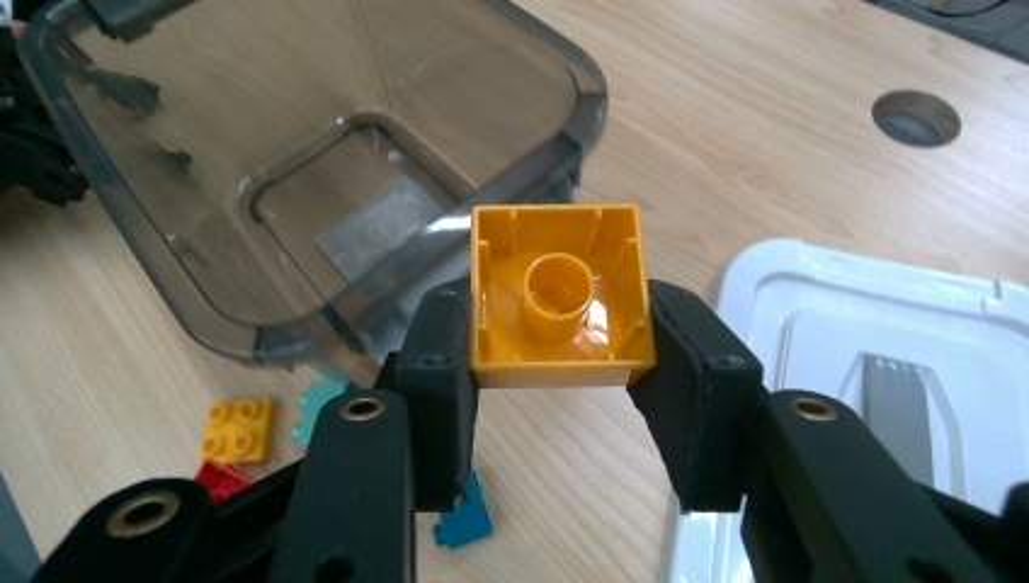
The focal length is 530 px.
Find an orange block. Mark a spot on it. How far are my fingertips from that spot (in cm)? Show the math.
Where the fingertips would meet: at (554, 321), depth ~ 11.2 cm
Orange block: at (241, 419), depth ~ 25.9 cm
Ahead = object depth - fingertip depth = 25.9 - 11.2 = 14.7 cm
Right of the fingertips ~ -14.3 cm
Down from the fingertips ~ 5.7 cm
Straight-line distance = sqrt(ahead**2 + right**2 + down**2) = sqrt(14.7**2 + (-14.3)**2 + 5.7**2) = 21.3 cm
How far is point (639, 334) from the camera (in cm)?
9.1
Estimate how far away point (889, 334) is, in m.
0.257
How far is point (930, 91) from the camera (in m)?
0.337
